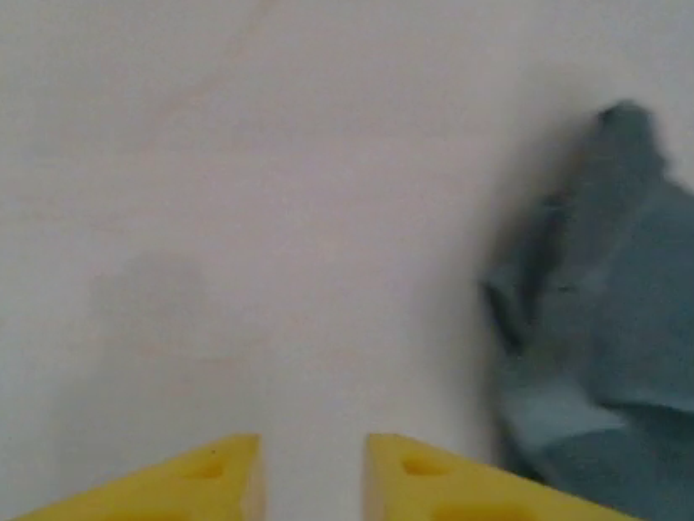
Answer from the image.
What's the range from the camera to the point at column 126, row 511? Give it in inches.
=> 2.8 inches
If I'm looking through this camera, how far away is the point at column 691, row 343? Give it in inches.
=> 9.0 inches
Let me know the depth of the point at column 442, row 106. Give it in inches.
=> 8.2 inches
How far off is the point at column 121, row 249 from the point at column 177, row 126? Give it in inches.
=> 1.5 inches
I'd like to know the distance between the point at column 442, row 106 and the point at column 691, row 343. Give it in inches.
=> 4.6 inches
What's the distance to the point at column 177, row 126 from the camera position? Give it in inches.
=> 7.3 inches
